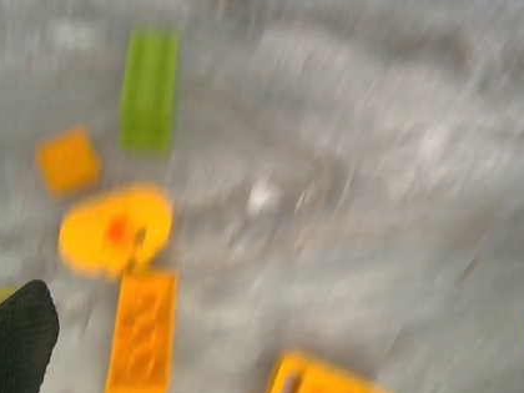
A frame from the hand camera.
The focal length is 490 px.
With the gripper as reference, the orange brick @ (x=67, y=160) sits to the left.
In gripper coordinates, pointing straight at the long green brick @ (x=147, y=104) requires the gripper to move down.
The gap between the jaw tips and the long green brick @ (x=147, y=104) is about 23.8 centimetres.
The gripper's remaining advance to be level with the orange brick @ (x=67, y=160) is 19.9 centimetres.
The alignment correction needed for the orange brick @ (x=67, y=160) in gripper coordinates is 13.8 centimetres left and 7.8 centimetres down.
